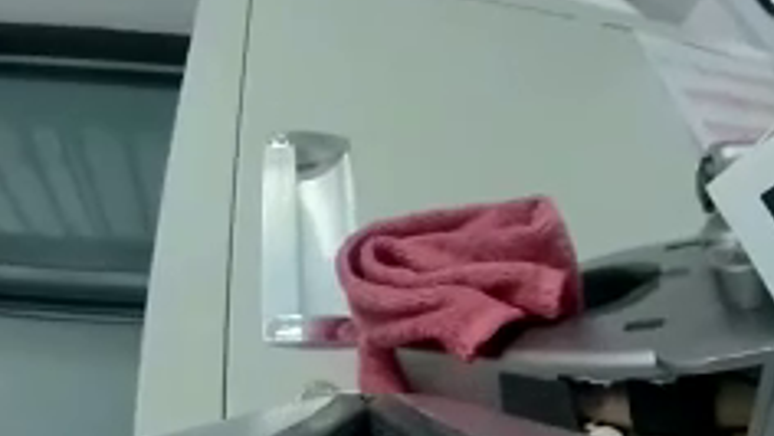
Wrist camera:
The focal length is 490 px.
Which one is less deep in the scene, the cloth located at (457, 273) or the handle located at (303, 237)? the cloth
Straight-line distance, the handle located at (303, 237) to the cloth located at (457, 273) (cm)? roughly 8.8 cm
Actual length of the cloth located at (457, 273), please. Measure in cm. roughly 7.0 cm
